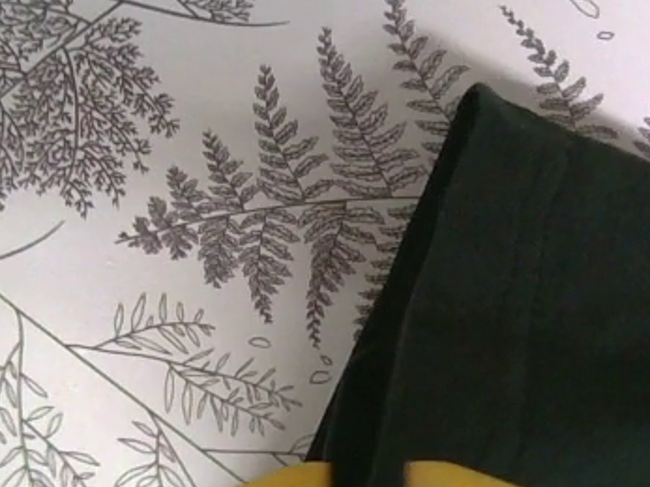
From where the picture was taken, pixel [605, 339] is about 175 millimetres away.
From where the picture was taken, pixel [508, 304] is about 174 millimetres away.
The camera is separated from pixel [246, 171] by 178 millimetres.
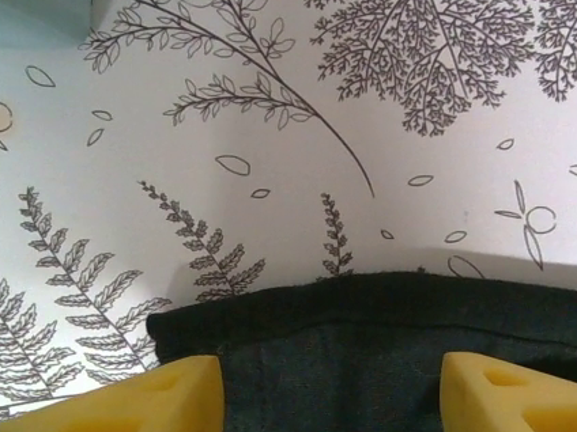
From where the picture was taken, pixel [370, 21] is about 121 millimetres away.
From where the picture was taken, pixel [85, 114] is about 129 millimetres away.
The camera is separated from pixel [78, 237] by 131 millimetres.
